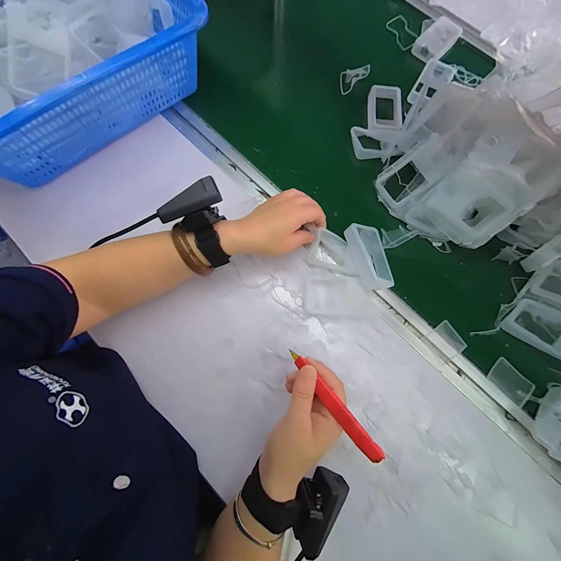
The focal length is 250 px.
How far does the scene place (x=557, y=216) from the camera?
353 millimetres

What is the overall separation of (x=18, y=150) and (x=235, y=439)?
459mm

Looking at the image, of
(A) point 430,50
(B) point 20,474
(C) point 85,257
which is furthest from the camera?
(A) point 430,50

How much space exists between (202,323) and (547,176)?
1.575 ft

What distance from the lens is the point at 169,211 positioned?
268 mm

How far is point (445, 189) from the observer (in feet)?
1.054

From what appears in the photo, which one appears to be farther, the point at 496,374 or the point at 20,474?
the point at 496,374

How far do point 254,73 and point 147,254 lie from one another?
101.7cm

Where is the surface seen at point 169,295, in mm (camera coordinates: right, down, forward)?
(-153, 21, 345)

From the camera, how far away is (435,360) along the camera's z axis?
347mm

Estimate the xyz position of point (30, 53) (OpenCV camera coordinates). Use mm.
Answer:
(-298, -271, 298)

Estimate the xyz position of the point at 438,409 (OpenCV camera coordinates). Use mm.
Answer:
(207, 168, 328)

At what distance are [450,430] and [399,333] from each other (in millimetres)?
133

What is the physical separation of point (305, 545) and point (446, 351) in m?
0.282

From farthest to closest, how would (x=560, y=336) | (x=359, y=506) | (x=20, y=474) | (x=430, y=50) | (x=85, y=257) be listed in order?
(x=430, y=50)
(x=560, y=336)
(x=359, y=506)
(x=85, y=257)
(x=20, y=474)

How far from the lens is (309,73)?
920mm

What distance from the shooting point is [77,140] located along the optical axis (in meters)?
0.367

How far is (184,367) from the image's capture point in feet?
1.085

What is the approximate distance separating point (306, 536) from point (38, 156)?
55.7cm

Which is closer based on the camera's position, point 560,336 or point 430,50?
point 560,336

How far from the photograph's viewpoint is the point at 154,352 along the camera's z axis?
332 millimetres

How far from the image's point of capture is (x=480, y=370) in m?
0.350
